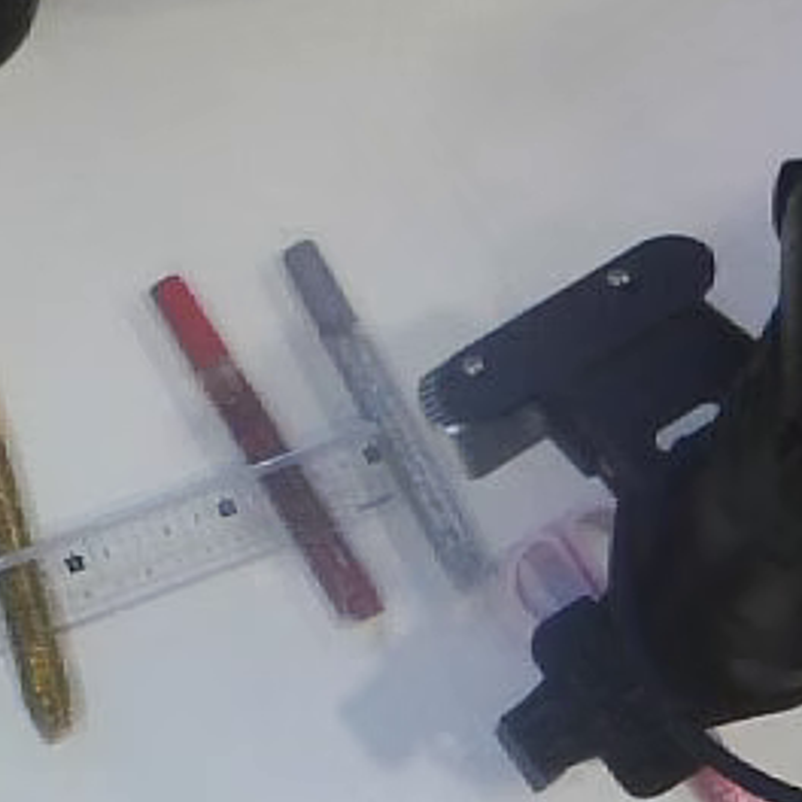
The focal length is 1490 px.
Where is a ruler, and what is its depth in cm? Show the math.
Location: (217, 520)
Edges: (127, 512), (158, 595)
Span in the image = √((158 − 127)² + (595 − 512)²) = 89 px
True span ≈ 2.8 cm
Distance from the camera = focal length × true span ÷ span in the image = 1490 × 2.8 ÷ 89 = 46.9 cm
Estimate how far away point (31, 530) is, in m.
0.474
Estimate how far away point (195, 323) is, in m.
0.486
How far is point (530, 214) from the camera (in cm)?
51.3
